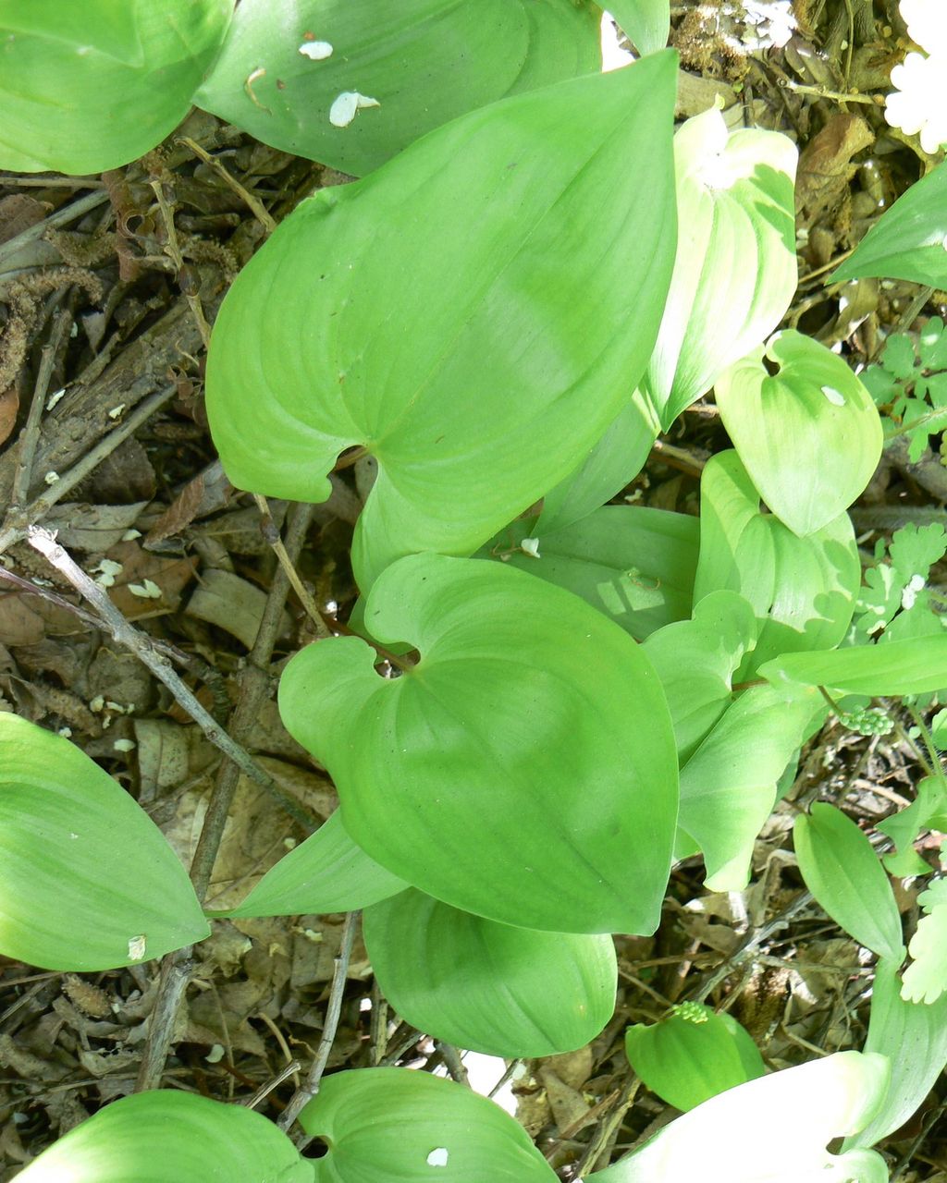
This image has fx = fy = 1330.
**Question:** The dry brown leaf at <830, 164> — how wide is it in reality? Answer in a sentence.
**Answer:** I'd put it at 0.5 in.

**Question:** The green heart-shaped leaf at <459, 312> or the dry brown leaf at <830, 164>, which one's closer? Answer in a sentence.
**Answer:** The green heart-shaped leaf is nearer the lens.

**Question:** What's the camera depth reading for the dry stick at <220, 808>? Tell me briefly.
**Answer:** Roughly 11.1 in from the viewpoint.

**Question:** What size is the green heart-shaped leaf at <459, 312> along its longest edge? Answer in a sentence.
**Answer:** My estimate is 3.6 in.

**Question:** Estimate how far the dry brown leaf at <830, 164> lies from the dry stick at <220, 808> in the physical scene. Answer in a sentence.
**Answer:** That's roughly 8.2 in.

